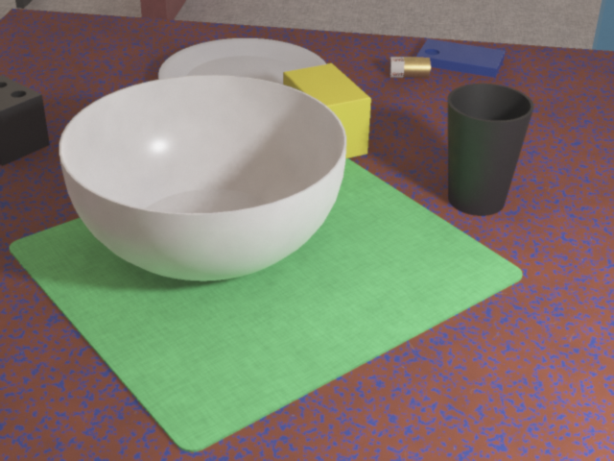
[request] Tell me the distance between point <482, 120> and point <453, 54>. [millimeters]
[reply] 390 millimetres.
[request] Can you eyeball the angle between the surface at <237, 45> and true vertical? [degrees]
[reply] 66°.
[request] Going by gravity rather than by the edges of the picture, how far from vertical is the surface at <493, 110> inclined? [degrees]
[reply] 6°.
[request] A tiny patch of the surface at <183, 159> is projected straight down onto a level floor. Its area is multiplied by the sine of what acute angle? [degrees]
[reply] 41°.
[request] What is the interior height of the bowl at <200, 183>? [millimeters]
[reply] 104 millimetres.
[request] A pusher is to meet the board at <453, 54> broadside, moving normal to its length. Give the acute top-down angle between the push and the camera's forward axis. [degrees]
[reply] 20°.
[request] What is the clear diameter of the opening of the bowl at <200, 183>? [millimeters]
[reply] 252 millimetres.
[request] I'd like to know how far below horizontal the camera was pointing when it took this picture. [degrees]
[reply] 34°.
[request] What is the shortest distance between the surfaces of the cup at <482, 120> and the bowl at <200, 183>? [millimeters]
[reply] 110 millimetres.
